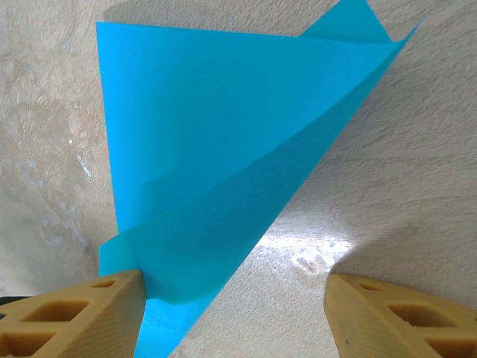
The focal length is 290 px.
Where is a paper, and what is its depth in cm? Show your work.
Location: (217, 134)
Edges: (99, 59), (289, 201)
Size in the image = √((289 − 99)² + (201 − 59)²) = 237 px
Physical size ≈ 7.5 cm
Distance = focal length × physical size ÷ size in the image = 290 × 7.5 ÷ 237 = 9.2 cm
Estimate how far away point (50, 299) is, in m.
0.07
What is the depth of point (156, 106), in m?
0.09
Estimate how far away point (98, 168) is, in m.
0.12
